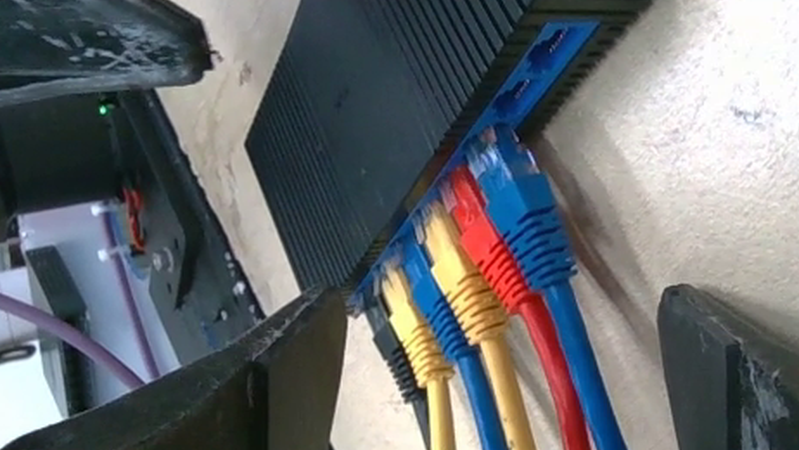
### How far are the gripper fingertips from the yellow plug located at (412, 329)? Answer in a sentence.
The gap between the jaw tips and the yellow plug located at (412, 329) is about 0.051 m.

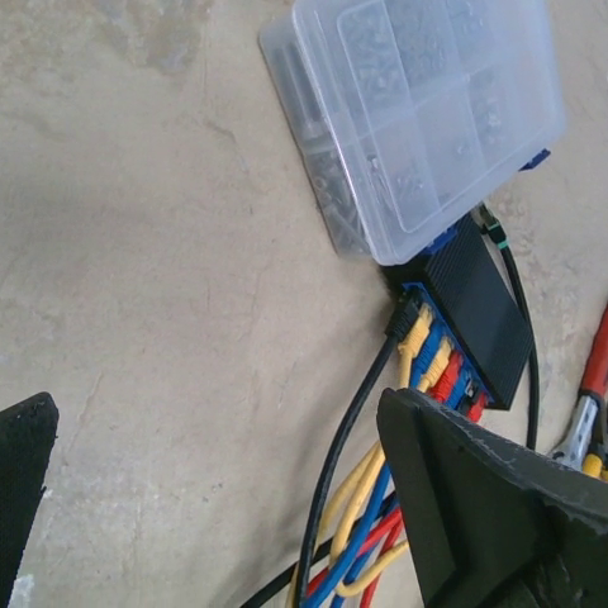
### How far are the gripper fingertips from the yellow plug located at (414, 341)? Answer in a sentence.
The gap between the jaw tips and the yellow plug located at (414, 341) is about 0.194 m.

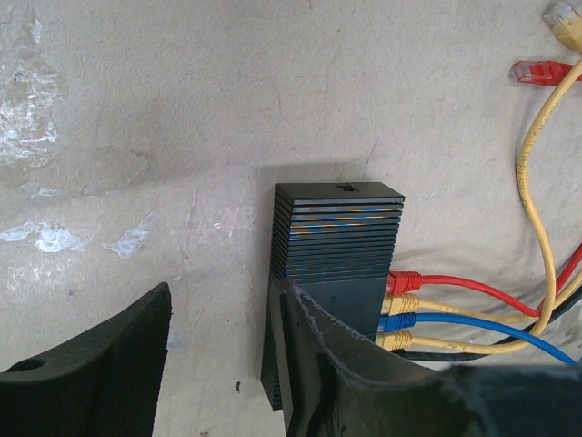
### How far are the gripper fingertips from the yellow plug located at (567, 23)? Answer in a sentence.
The gap between the jaw tips and the yellow plug located at (567, 23) is about 0.270 m.

